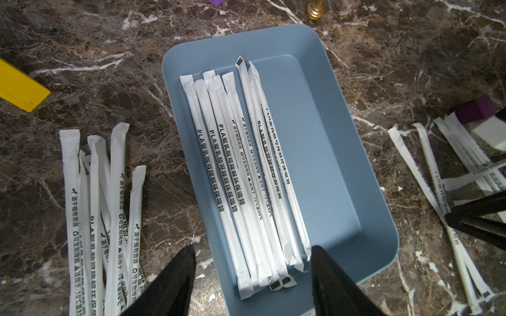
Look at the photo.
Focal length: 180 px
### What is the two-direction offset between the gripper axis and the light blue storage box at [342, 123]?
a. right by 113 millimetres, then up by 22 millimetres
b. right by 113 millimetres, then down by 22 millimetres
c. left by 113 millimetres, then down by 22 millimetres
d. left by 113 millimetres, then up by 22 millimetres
a. right by 113 millimetres, then up by 22 millimetres

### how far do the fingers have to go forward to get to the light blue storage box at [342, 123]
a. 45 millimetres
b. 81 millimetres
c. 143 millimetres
c. 143 millimetres

